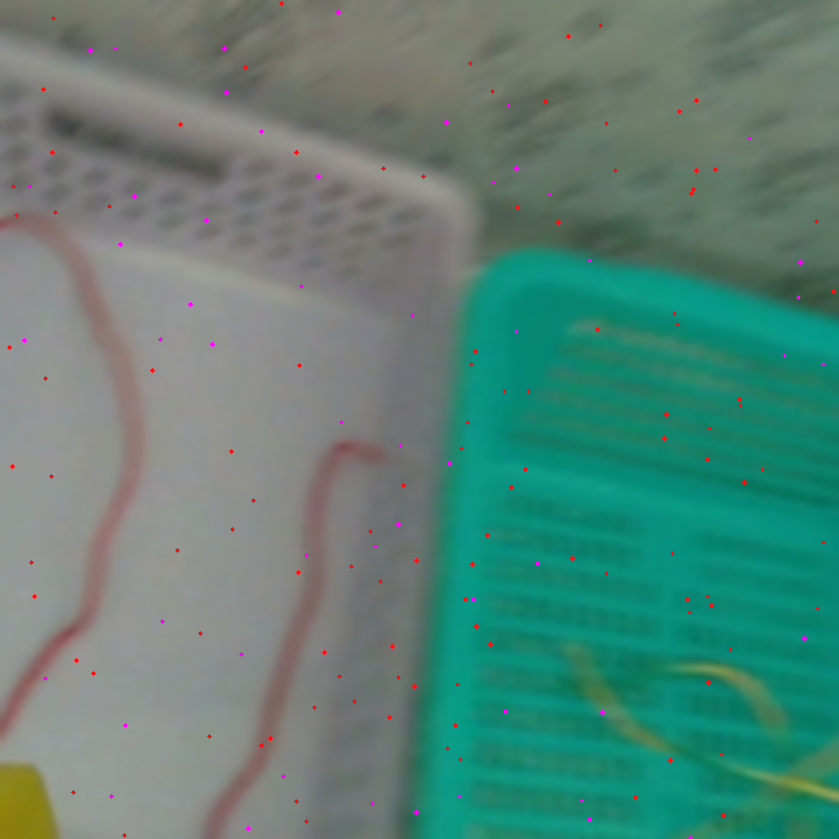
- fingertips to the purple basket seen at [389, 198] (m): 0.31
